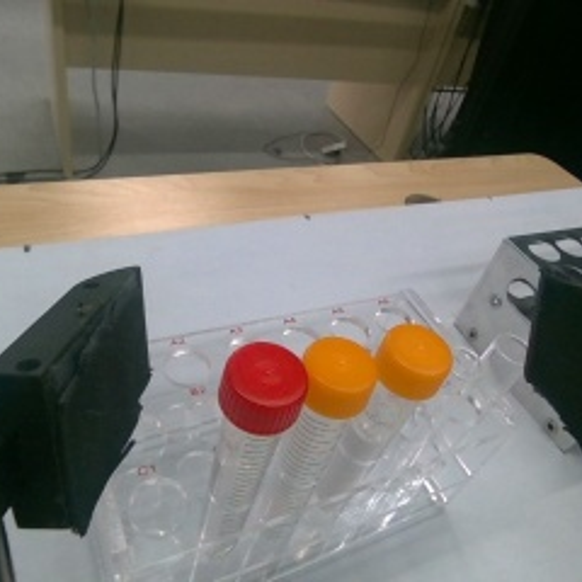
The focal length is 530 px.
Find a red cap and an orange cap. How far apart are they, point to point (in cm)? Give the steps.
Red cap: at (263, 384), depth ≈ 12.3 cm
Orange cap: at (338, 360), depth ≈ 14.0 cm
Gap across the image ≈ 2.0 cm
Depth gap = 14.0 − 12.3 = 1.7 cm
Total distance = √(gap across the image² + depth gap²) = √(2.0² + 1.7²) = 2.6 cm
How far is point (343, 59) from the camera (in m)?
1.615
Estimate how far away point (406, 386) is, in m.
0.148
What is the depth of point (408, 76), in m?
1.747
